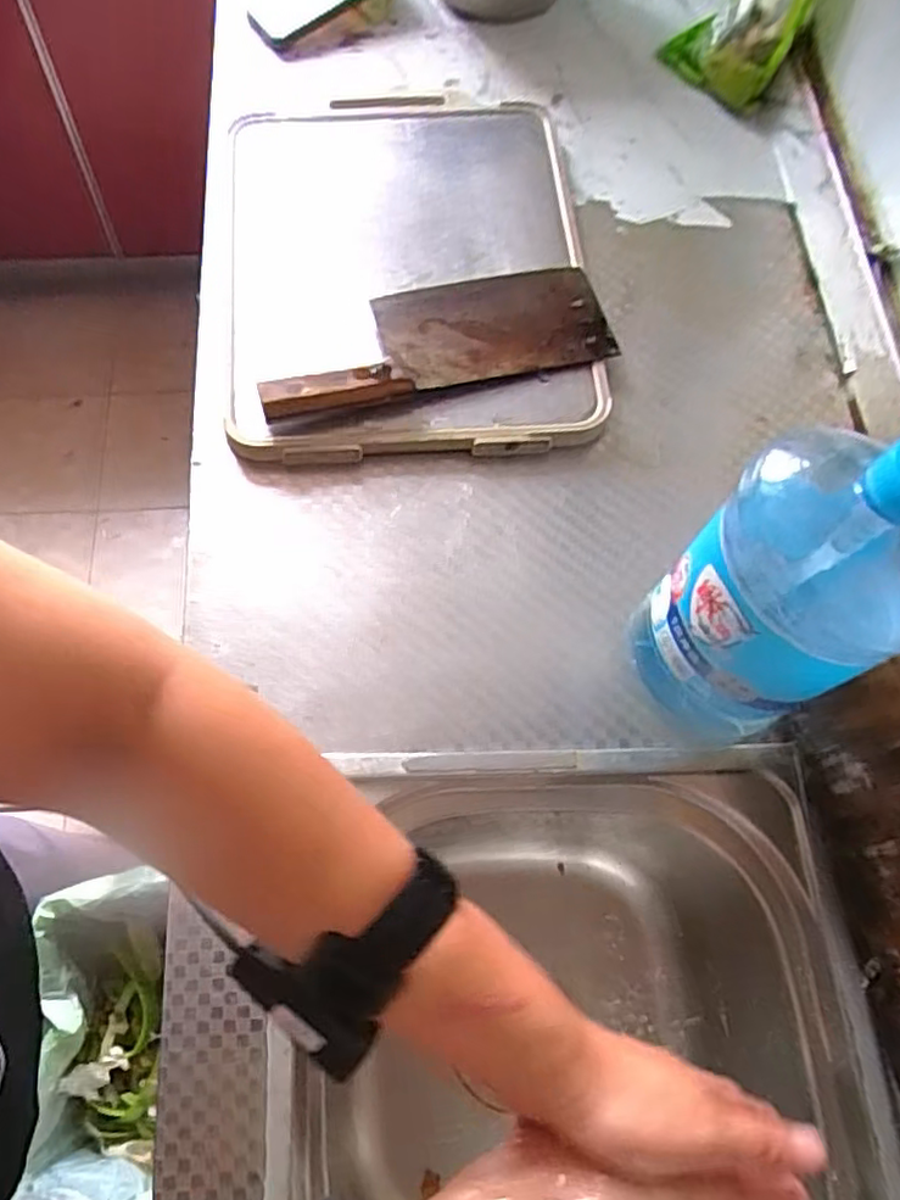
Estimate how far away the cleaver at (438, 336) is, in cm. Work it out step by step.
Endpoints: (257, 385), (604, 314)
Real size ≈ 28.7 cm
Apparent size = √((604 - 257)² + (385 - 314)²) = 354 px
Focal length ≈ 720 px
Depth = focal length × real size / apparent size = 720 × 28.7 / 354 = 58.4 cm
